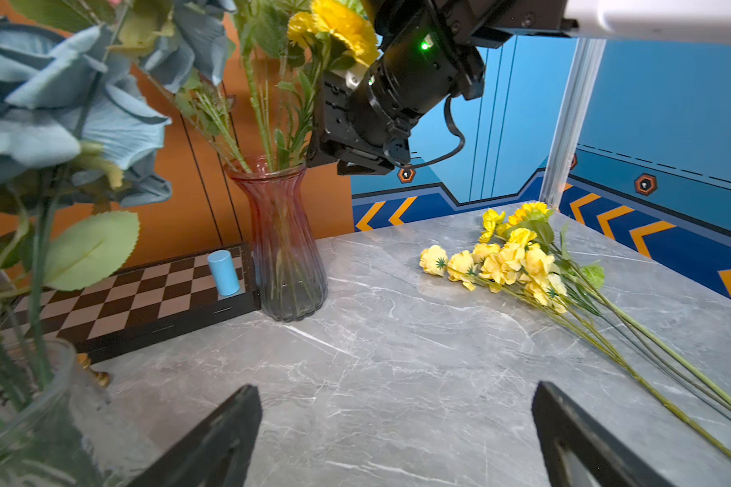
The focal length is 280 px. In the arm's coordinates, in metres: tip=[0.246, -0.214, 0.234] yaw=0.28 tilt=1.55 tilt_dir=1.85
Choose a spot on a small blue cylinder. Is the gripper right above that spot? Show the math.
Small blue cylinder: pixel (219, 260)
Where the gripper would land: below the picture
Offset right in the picture ≈ -0.243 m
Offset up in the picture ≈ 0.275 m
Picture right, in the arm's axes = (cos(yaw), sin(yaw)) = (cos(0.28), sin(0.28)) = (0.961, 0.276)
Picture up, in the arm's axes = (-sin(yaw), cos(yaw)) = (-0.276, 0.961)
Move = offset right × picture right + offset up × picture up = -0.243 × (0.961, 0.276) + 0.275 × (-0.276, 0.961) = (-0.309, 0.197) m
Goal = tip + move = (0.246, -0.214) + (-0.309, 0.197) = (-0.063, -0.017) m
Distance to move = √((-0.309)² + 0.197²) = 0.366 m
Lined up (within 0.02 m)? 0.366 ≥ 0.02, so no
